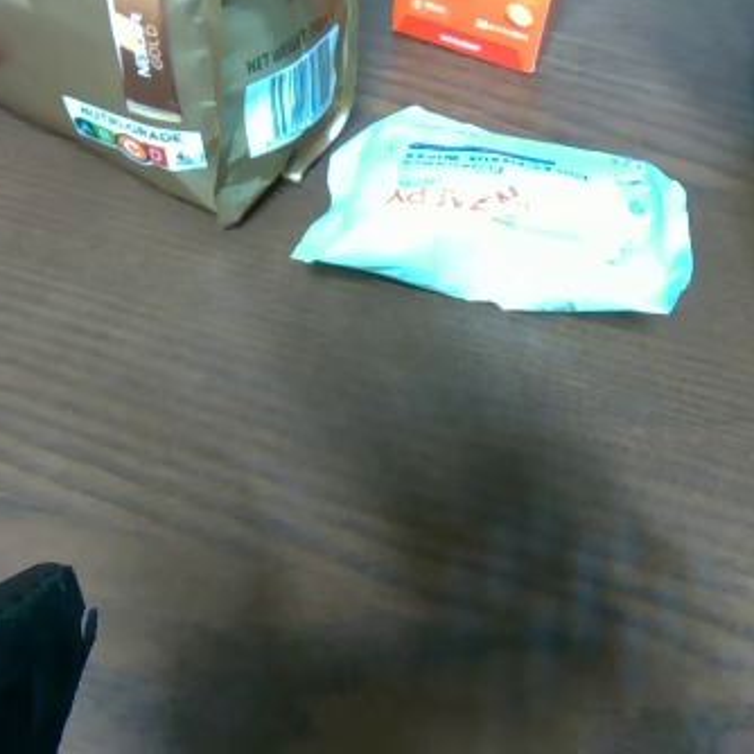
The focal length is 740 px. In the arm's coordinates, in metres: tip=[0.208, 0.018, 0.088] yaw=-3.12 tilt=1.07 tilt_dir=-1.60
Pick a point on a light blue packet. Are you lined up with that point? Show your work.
Light blue packet: pixel (527, 224)
Going straight down, the gripper lands at: (387, 723)
Error right in the picture ≈ 0.036 m
Error up in the picture ≈ 0.141 m
Picture right, in the arm's axes = (cos(yaw), sin(yaw)) = (cos(-3.12), sin(-3.12)) = (-1.000, -0.022)
Picture up, in the arm's axes = (-sin(yaw), cos(yaw)) = (0.022, -1.000)
Move = error right × picture right + error up × picture up = 0.036 × (-1.000, -0.022) + 0.141 × (0.022, -1.000) = (-0.033, -0.142) m
Target = tip + move = (0.208, 0.018) + (-0.033, -0.142) = (0.175, -0.124) m
Length of the move = √((-0.033)² + (-0.142)²) = 0.146 m
Lined up (within 0.02 m)? 0.146 ≥ 0.02, so no
